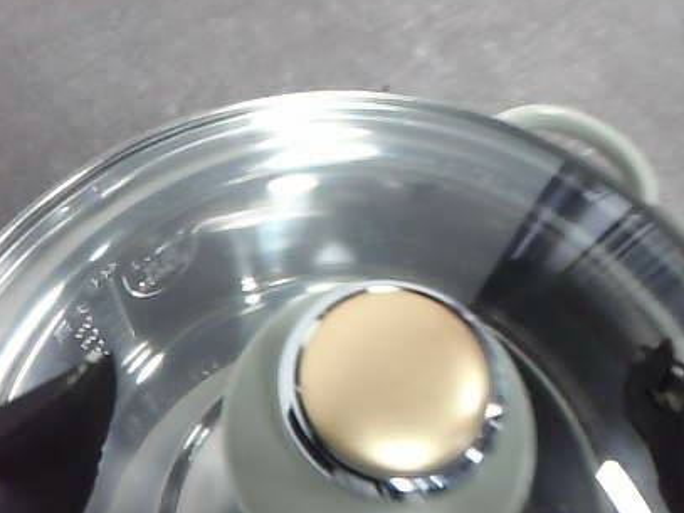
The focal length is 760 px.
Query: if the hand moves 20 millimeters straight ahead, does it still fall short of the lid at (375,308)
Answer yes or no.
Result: yes
